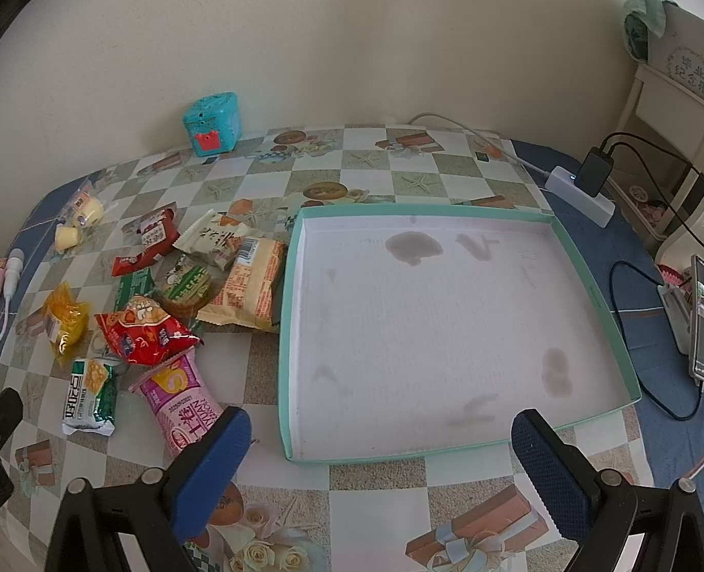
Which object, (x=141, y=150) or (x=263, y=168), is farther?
(x=141, y=150)

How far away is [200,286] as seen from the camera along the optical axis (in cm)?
25.8

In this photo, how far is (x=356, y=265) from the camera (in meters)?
0.29

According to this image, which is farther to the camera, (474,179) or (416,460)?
(474,179)

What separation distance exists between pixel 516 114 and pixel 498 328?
0.45m

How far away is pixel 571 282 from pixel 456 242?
13.7cm

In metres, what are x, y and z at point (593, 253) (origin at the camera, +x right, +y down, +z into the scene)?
(0.306, -0.051, 0.316)

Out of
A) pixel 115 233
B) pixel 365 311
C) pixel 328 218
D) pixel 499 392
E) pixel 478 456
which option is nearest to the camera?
pixel 478 456

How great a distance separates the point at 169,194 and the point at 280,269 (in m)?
0.28

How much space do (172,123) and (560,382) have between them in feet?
2.28

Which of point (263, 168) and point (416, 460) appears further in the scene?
point (263, 168)

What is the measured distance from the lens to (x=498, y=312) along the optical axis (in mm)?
260

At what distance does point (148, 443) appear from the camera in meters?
0.19

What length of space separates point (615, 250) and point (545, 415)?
293mm

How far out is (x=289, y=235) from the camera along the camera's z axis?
0.32 meters

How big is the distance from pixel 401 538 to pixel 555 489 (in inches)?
5.70

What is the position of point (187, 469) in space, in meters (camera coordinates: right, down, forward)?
(-0.046, 0.047, 0.066)

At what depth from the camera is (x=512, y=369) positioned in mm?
225

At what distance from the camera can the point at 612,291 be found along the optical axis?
0.905ft

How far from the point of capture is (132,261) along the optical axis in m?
0.29

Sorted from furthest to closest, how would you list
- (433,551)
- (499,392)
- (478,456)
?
(499,392) → (478,456) → (433,551)

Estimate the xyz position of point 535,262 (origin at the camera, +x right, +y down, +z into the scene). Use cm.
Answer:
(19.6, -2.9, 29.9)

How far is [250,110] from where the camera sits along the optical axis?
0.47 meters
